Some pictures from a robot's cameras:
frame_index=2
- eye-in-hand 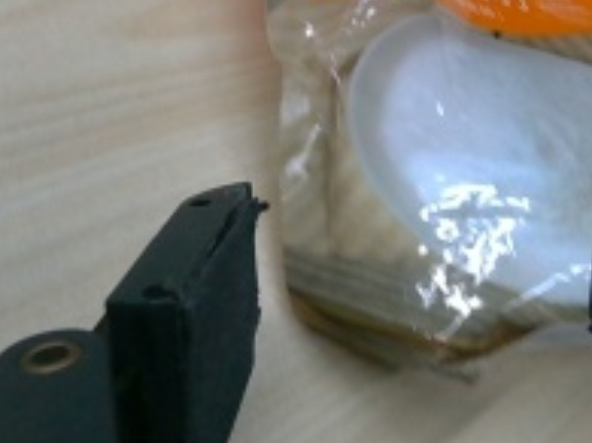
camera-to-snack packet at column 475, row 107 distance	0.164 meters
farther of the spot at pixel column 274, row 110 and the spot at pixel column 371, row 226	The spot at pixel column 274, row 110
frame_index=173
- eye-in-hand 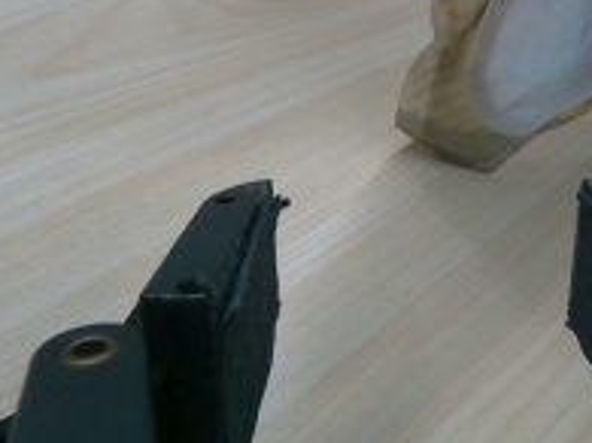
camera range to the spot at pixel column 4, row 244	0.180 meters
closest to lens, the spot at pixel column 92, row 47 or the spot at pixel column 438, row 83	The spot at pixel column 438, row 83
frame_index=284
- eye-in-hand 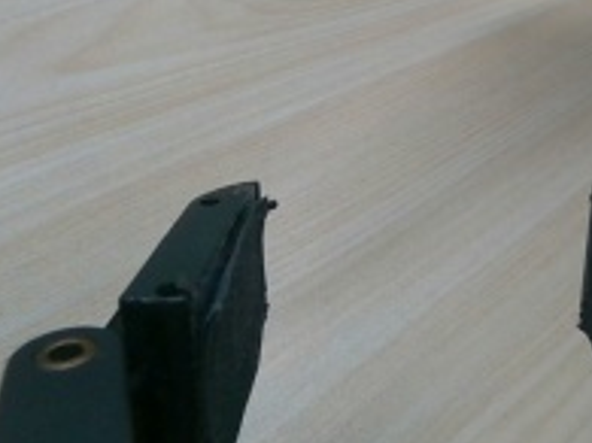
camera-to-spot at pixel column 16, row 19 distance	0.232 meters
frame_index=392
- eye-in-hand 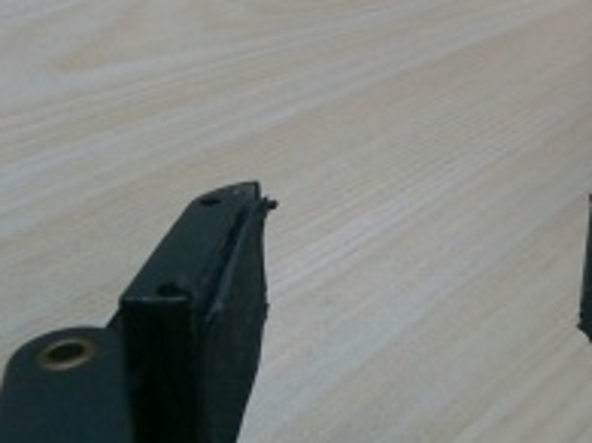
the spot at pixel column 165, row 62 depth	0.231 meters
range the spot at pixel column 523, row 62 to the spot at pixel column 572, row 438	0.170 meters
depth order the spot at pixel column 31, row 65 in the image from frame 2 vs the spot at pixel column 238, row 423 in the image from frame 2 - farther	The spot at pixel column 31, row 65 in the image from frame 2
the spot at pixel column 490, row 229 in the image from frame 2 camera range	0.146 meters
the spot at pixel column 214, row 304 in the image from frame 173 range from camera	0.073 meters
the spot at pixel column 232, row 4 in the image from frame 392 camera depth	0.260 meters
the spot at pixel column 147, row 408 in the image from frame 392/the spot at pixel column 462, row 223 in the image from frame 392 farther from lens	The spot at pixel column 462, row 223 in the image from frame 392
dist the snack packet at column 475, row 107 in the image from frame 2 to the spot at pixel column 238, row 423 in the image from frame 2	0.095 meters
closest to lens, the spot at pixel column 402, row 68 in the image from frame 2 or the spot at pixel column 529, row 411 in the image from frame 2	The spot at pixel column 529, row 411 in the image from frame 2
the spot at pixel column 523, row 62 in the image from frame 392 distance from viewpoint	0.278 meters
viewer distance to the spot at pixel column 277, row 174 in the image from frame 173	0.213 meters
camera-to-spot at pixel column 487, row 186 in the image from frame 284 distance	0.223 meters
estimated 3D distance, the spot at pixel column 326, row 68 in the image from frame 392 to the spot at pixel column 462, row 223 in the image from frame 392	0.081 meters
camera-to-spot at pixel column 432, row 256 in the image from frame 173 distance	0.203 meters
